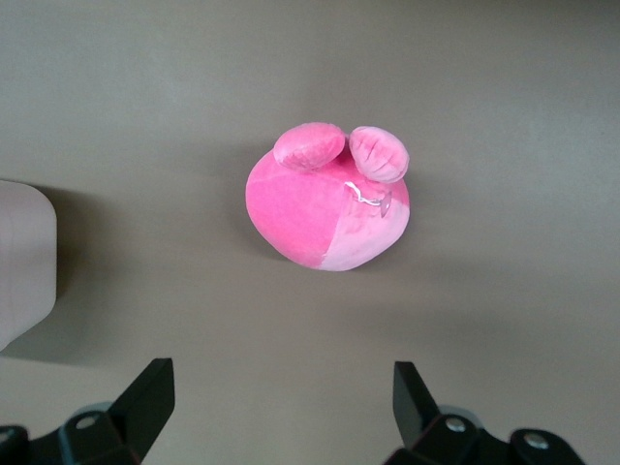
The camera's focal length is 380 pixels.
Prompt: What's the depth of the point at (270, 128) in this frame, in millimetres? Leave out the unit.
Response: 480

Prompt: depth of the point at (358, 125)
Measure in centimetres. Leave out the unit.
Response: 47.7

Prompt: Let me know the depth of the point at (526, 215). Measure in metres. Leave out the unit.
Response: 0.495

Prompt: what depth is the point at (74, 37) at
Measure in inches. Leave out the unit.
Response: 18.2

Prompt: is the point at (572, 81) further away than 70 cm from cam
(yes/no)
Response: no

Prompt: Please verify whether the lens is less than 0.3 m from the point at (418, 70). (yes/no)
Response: no

